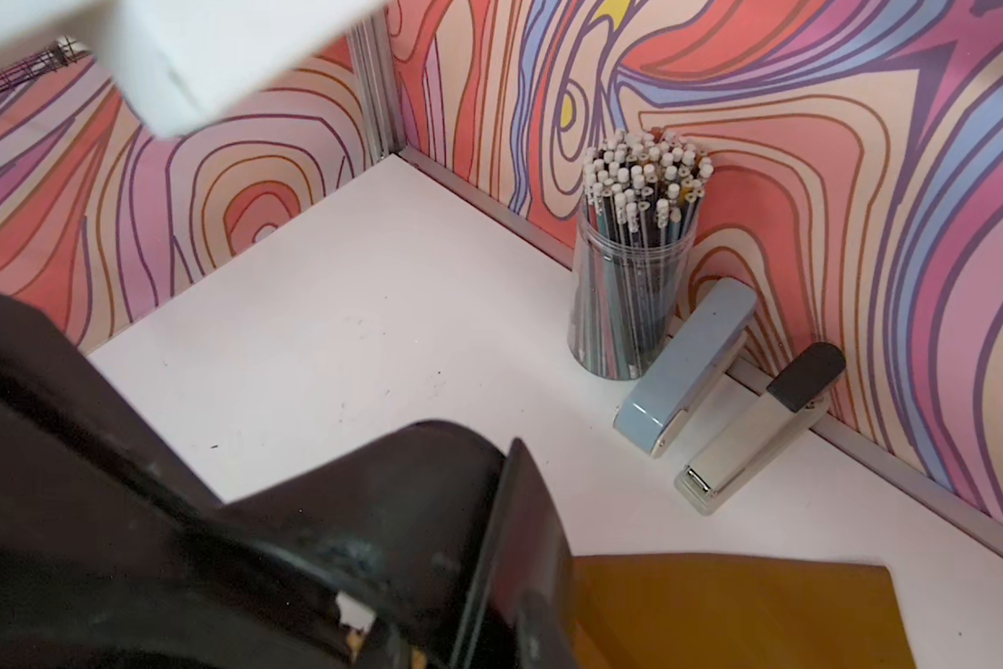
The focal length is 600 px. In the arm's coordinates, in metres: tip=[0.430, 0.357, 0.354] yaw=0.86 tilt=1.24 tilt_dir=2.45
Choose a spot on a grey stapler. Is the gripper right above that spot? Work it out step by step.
Grey stapler: pixel (674, 386)
Where the gripper would land: (474, 628)
Gap right in the image ≈ 0.141 m
Gap up in the image ≈ 0.239 m
Image right, in the arm's axes = (cos(yaw), sin(yaw)) = (cos(0.86), sin(0.86)) = (0.652, 0.758)
Image up, in the arm's axes = (-sin(yaw), cos(yaw)) = (-0.758, 0.652)
Move = gap right × image right + gap up × image up = 0.141 × (0.652, 0.758) + 0.239 × (-0.758, 0.652) = (-0.089, 0.263) m
Target = tip + move = (0.430, 0.357) + (-0.089, 0.263) = (0.341, 0.620) m
Length of the move = √((-0.089)² + 0.263²) = 0.278 m
Lined up (within 0.02 m)? 0.278 ≥ 0.02, so no
